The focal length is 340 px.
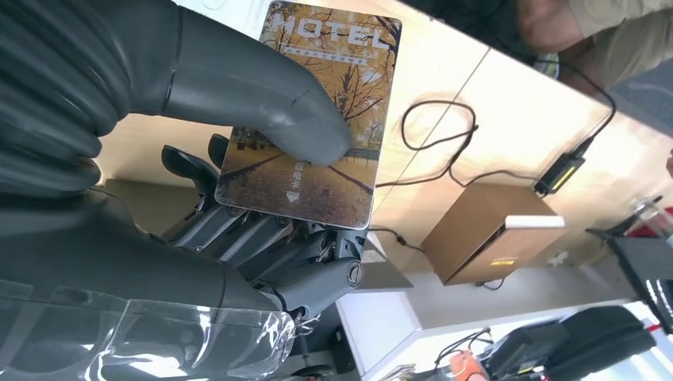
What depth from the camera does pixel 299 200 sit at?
0.402ft

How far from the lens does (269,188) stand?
123 mm

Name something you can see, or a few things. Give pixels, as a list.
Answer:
- card (362,97)

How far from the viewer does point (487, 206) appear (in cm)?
73.2

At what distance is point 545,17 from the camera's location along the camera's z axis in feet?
3.022
